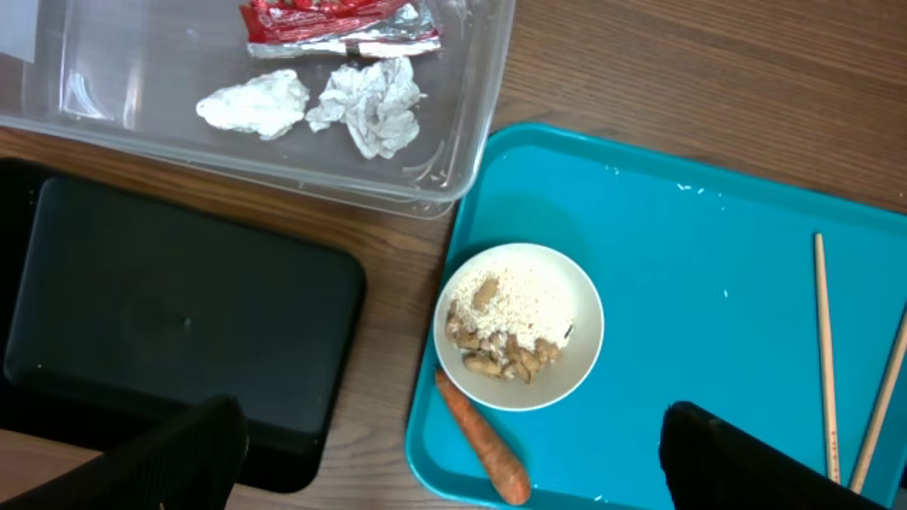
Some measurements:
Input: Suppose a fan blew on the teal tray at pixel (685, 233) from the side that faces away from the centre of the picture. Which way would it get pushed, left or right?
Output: Left.
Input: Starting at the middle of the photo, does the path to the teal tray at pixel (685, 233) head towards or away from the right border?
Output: Towards.
